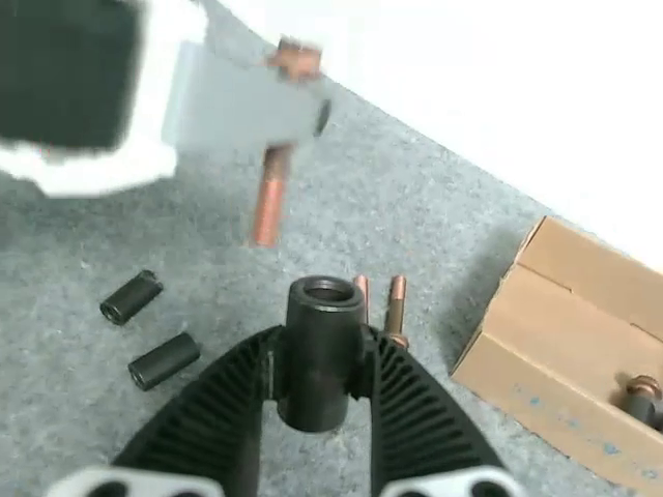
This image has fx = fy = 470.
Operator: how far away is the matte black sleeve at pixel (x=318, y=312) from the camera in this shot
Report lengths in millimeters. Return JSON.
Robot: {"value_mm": 110}
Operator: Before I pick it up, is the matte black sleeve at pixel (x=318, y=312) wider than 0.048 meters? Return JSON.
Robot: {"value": false}
